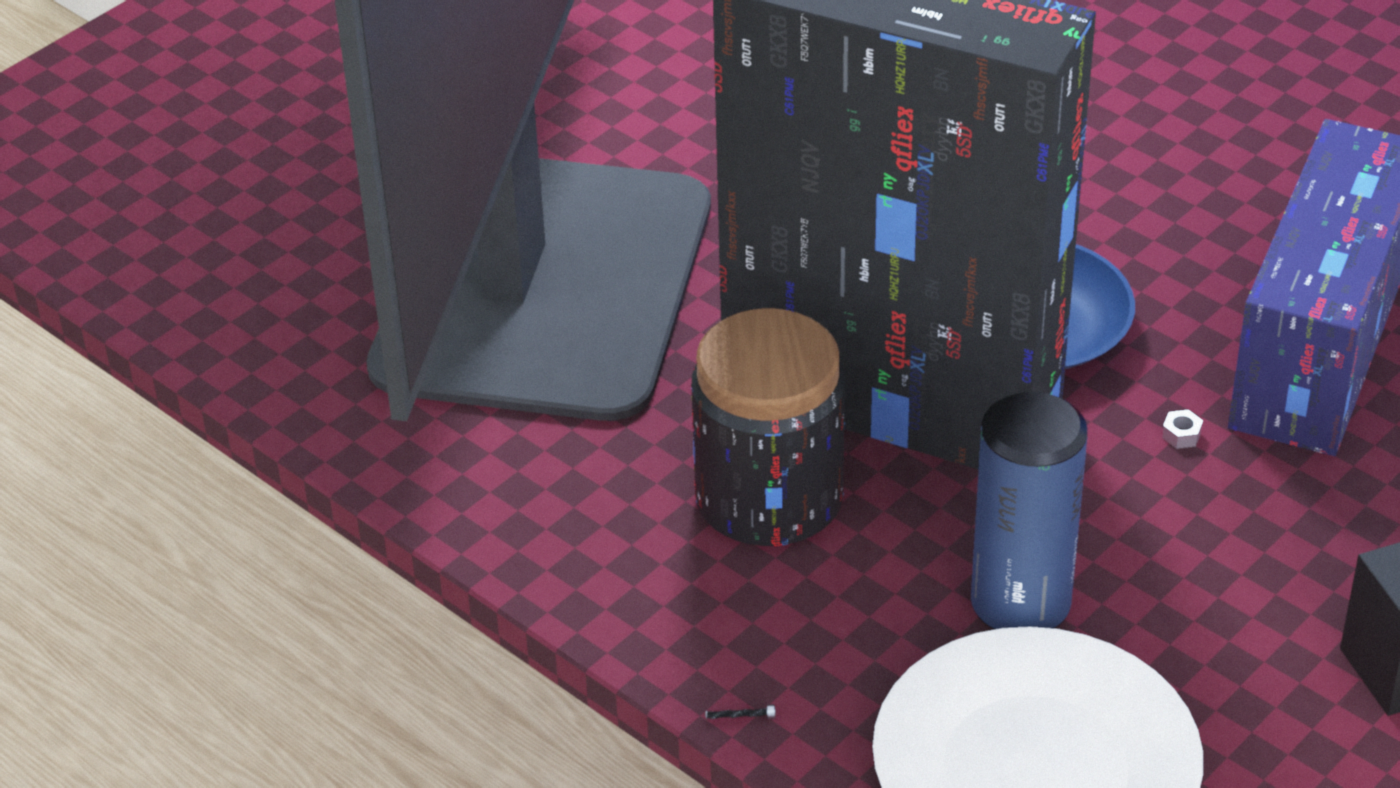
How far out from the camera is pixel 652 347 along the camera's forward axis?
64.87 inches

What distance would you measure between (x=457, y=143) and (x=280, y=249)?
1.058 feet

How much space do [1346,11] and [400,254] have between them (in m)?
0.802

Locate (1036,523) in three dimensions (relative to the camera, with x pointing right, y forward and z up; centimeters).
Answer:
(16.9, 142.7, -6.5)

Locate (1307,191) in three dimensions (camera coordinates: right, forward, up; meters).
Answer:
(0.344, 1.603, 0.115)

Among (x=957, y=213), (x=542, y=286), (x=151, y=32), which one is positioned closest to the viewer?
(x=957, y=213)

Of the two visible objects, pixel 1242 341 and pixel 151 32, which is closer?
pixel 1242 341

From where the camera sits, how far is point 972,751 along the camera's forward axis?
1.429 m

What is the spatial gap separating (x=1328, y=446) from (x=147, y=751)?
129.0 centimetres

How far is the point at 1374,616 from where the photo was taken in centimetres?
143.0

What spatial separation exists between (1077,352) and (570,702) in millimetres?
1007

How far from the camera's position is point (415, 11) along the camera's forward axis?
4.395 ft

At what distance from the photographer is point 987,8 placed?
142.2 centimetres

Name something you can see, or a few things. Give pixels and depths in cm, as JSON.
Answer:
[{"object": "nut", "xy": [1182, 423], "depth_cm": 159.9}, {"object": "jar", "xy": [768, 427], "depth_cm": 147.7}]

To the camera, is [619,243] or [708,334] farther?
[619,243]

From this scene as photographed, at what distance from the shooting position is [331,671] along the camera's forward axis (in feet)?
8.458

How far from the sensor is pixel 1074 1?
1.905m

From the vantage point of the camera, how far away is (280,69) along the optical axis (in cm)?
187.1
